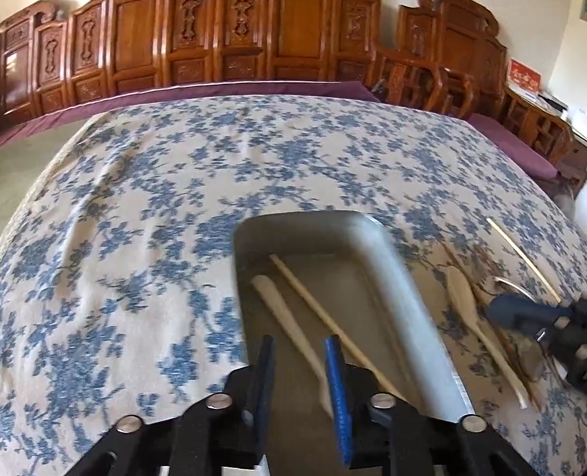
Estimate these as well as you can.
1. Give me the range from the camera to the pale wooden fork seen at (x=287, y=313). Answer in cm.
22.5
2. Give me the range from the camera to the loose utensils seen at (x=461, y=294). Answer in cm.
25.4
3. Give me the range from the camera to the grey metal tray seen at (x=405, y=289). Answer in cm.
20.5
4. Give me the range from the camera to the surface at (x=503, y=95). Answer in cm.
123.1
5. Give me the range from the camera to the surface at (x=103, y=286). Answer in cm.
23.4
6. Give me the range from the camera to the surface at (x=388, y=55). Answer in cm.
99.5
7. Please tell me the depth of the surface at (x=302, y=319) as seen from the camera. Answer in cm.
23.1
